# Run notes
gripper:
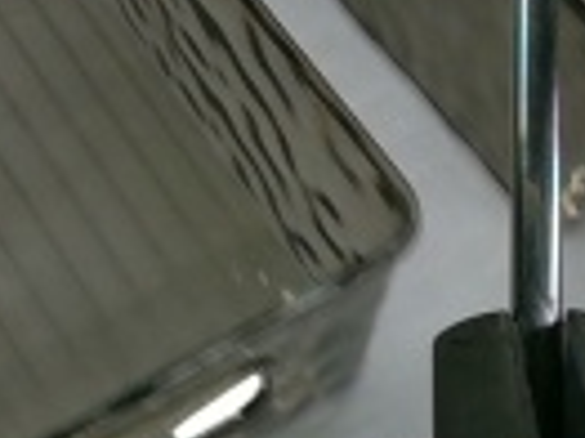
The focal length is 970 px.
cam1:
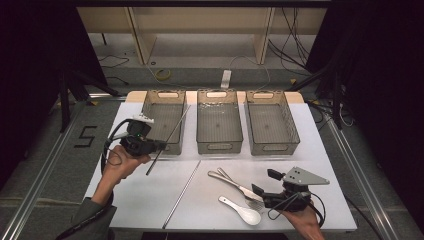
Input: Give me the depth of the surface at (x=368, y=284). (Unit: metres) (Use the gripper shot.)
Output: Around 0.181m.
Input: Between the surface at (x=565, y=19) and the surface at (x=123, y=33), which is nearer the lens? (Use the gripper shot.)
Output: The surface at (x=565, y=19).
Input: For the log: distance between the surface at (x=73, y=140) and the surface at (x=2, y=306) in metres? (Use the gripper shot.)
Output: Around 0.048m.
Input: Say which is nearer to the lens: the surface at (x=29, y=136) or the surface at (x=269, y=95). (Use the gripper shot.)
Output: The surface at (x=269, y=95).
